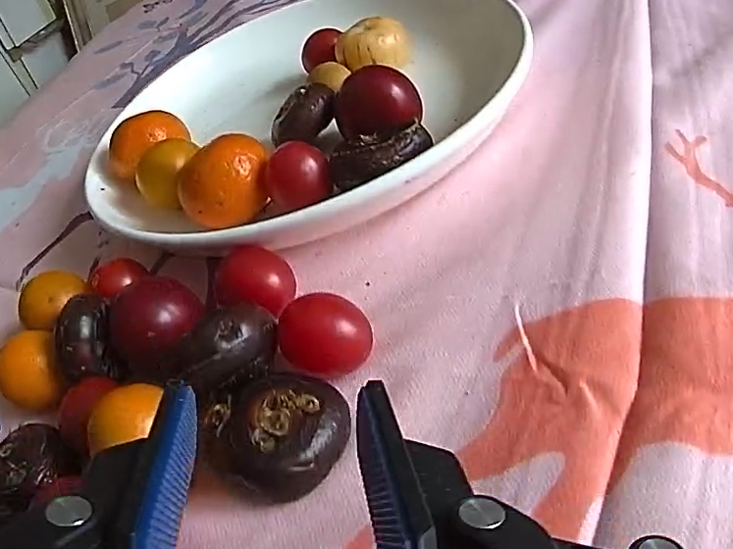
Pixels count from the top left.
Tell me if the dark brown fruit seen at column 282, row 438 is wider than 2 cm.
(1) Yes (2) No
1
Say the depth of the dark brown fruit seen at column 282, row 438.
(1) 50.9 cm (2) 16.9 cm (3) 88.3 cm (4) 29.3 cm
2
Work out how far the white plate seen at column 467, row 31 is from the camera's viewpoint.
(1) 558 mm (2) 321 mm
2
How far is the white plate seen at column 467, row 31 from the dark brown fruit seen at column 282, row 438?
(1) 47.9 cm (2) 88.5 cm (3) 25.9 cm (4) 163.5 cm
3
